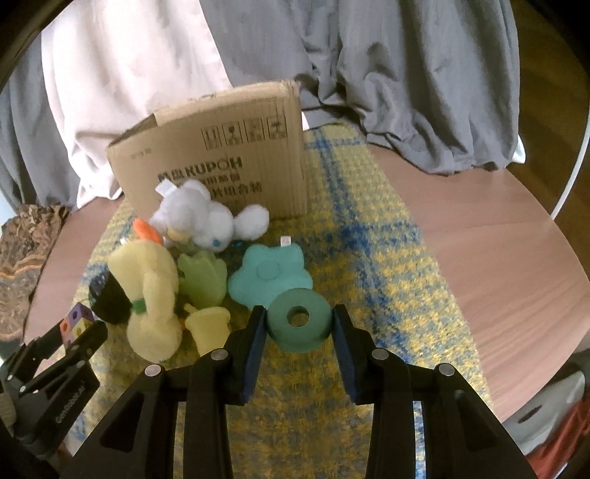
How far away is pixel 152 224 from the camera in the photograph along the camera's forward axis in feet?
0.624

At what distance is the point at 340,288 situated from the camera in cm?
21.6

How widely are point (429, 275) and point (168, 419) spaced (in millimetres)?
246

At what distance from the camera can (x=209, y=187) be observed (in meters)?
0.236

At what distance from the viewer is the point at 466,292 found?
20.3 cm

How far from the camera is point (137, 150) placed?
183 mm

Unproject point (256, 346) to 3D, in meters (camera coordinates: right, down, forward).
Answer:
(-0.017, 0.038, 0.086)

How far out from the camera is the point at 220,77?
385mm

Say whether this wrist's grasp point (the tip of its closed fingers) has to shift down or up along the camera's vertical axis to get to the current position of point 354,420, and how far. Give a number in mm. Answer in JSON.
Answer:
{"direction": "down", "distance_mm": 93}

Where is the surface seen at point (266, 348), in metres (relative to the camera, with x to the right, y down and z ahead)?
(-0.028, 0.082, 0.184)

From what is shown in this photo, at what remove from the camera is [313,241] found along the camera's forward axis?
0.258 m

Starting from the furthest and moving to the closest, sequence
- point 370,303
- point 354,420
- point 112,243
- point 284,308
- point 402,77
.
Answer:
point 402,77, point 112,243, point 370,303, point 354,420, point 284,308

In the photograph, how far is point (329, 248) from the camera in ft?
0.818

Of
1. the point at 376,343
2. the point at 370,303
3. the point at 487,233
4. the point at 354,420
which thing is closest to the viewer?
the point at 354,420

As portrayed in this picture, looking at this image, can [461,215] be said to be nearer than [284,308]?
No

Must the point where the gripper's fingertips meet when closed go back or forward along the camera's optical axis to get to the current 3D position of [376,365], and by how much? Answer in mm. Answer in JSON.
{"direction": "back", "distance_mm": 62}

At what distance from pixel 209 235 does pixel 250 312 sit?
3.46 inches

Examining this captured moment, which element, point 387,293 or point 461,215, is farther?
point 461,215

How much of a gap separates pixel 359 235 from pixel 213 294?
0.168 m

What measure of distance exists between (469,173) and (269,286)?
46.6 cm

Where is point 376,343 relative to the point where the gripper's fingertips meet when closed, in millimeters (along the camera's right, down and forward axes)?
(66, 41, 49)

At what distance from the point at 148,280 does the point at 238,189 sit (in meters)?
0.139

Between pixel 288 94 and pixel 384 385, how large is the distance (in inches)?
8.47

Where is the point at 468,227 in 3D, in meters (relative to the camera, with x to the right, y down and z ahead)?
(0.248, -0.038, 0.265)

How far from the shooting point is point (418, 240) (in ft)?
0.806

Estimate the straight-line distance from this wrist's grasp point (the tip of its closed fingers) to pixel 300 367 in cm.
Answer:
7.1

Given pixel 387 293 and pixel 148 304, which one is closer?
pixel 148 304
